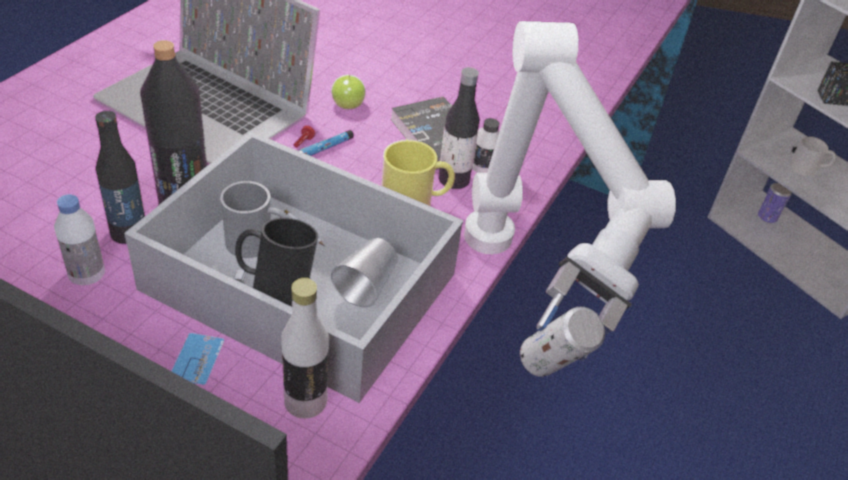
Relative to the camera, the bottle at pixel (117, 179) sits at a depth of 1.28 m.
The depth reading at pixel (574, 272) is 1.06 m.
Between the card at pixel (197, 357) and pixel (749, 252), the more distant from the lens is pixel (749, 252).
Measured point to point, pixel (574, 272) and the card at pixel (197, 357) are 0.55 m apart.
